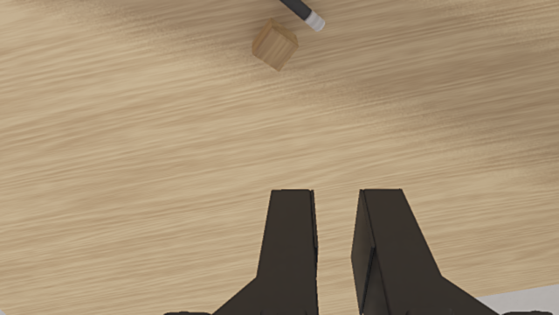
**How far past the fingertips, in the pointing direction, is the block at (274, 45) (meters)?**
Something like 0.195 meters.

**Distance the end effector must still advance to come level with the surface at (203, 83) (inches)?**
It's 8.4 inches.

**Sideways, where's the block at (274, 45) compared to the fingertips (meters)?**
0.017 meters to the left to line up with the block at (274, 45).

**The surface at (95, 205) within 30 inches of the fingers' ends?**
Yep

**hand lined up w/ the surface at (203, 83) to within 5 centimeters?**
Nope

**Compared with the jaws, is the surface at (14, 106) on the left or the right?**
Left, that's it.

